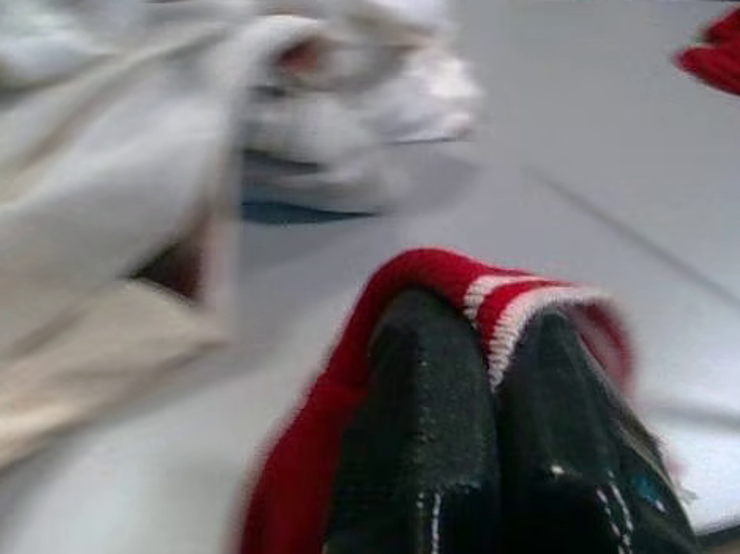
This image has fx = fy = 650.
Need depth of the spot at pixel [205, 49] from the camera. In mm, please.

Its depth is about 214 millimeters.

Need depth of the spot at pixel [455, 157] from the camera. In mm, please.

Its depth is about 362 millimeters.

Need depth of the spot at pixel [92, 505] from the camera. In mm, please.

Its depth is about 176 millimeters.

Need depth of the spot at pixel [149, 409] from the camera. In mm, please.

Its depth is about 201 millimeters.

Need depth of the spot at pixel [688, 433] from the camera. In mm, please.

Its depth is about 210 millimeters.

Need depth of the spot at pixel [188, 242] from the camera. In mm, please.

Its depth is about 217 millimeters.

